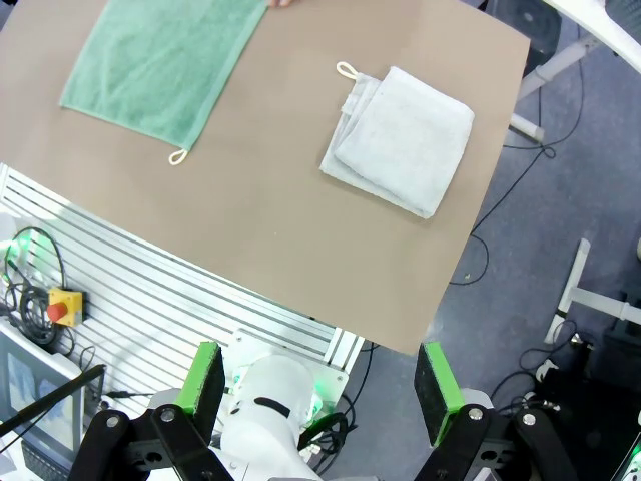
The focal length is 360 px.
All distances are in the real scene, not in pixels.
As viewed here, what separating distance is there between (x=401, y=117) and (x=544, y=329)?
139.9cm

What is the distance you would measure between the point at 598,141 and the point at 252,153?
1679mm

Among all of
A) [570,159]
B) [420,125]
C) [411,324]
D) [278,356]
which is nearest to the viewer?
[420,125]

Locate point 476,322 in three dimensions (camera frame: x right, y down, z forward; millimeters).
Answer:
(647, 311, 1425)

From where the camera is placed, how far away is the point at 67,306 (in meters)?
0.646

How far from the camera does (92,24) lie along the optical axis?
1.725 ft

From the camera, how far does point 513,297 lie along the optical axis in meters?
1.410

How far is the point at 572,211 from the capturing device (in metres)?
1.367

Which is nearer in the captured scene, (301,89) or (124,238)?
(301,89)

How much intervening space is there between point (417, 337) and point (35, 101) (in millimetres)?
872

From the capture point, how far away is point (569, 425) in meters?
1.045

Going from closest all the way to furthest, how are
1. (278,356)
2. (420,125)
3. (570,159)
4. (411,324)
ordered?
(420,125)
(411,324)
(278,356)
(570,159)

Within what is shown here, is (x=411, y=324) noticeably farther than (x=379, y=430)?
No

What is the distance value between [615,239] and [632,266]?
20.1cm

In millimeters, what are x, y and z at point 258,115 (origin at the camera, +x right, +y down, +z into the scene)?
(-99, -204, 529)

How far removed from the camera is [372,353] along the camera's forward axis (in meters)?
1.442

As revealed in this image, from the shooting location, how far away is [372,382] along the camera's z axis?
4.759ft

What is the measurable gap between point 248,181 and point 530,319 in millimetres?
1417

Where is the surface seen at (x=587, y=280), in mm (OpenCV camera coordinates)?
(1242, 148, 1386)

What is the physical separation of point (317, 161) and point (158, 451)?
19.13 inches

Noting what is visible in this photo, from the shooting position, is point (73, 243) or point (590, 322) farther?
point (590, 322)

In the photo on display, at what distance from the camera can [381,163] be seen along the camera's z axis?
0.493 meters

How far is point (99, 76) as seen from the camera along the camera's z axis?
53.2 cm
